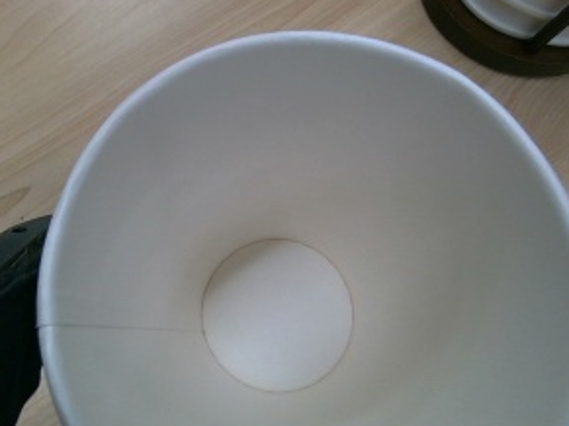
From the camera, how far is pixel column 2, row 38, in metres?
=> 0.192
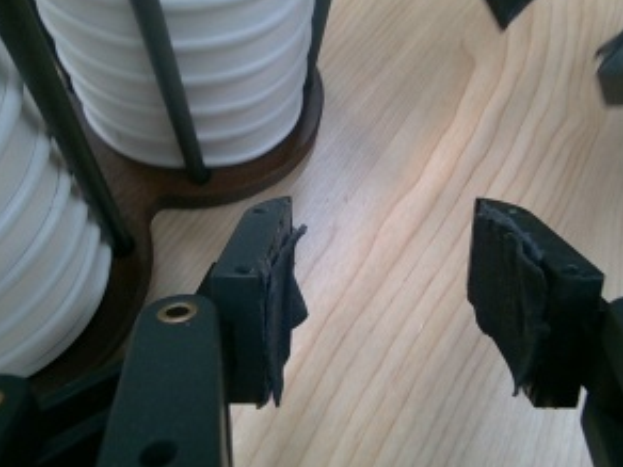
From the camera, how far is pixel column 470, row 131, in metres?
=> 0.218
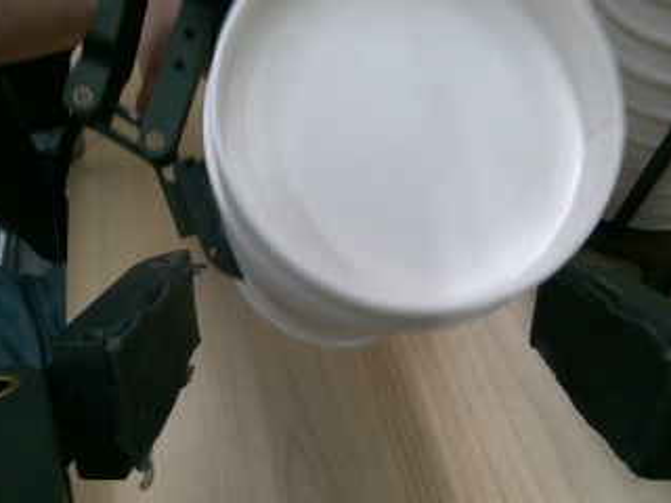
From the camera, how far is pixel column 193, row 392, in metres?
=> 0.246
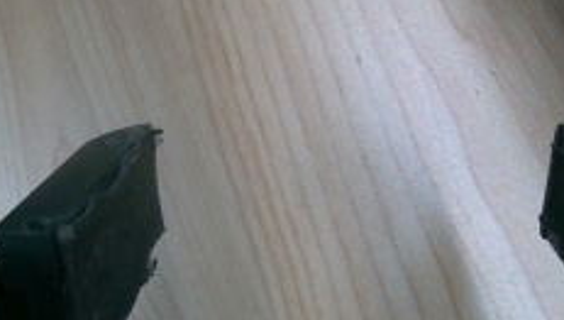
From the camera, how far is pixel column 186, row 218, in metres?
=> 0.154
